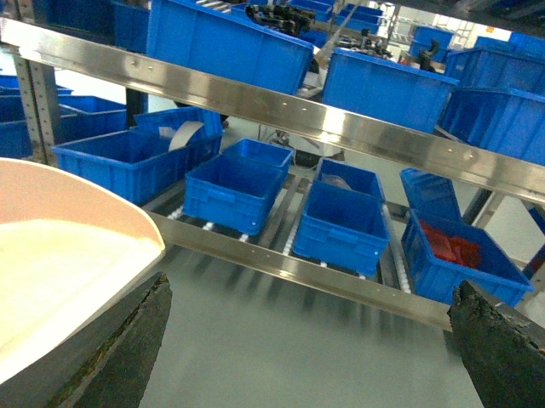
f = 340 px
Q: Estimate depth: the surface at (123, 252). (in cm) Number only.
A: 28.0
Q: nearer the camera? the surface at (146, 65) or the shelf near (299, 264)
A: surface at (146, 65)
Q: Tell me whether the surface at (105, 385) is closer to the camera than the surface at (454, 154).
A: yes
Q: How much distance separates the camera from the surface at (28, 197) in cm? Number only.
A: 27.9
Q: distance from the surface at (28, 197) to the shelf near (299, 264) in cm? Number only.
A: 99.9
